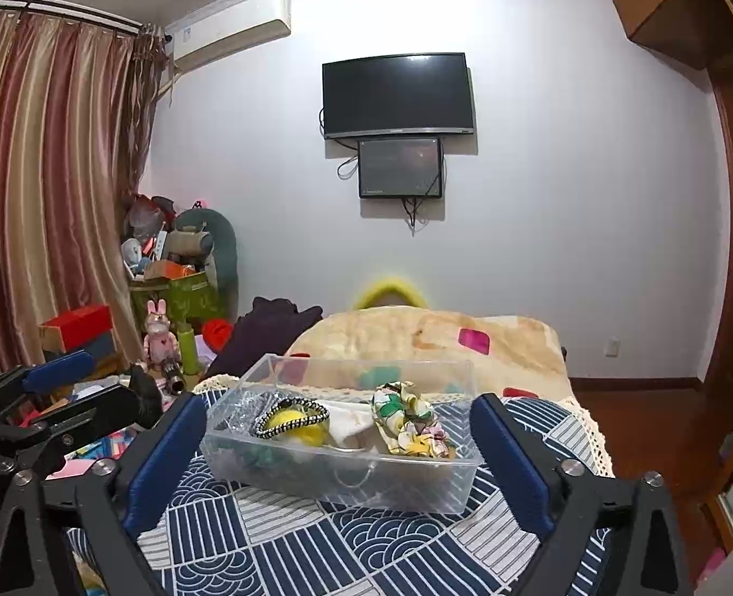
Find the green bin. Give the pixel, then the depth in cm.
[184, 290], 149.8 cm
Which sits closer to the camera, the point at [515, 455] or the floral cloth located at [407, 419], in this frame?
The point at [515, 455].
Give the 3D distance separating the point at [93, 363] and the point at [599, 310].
Around 190.6 cm.
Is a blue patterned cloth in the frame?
Yes.
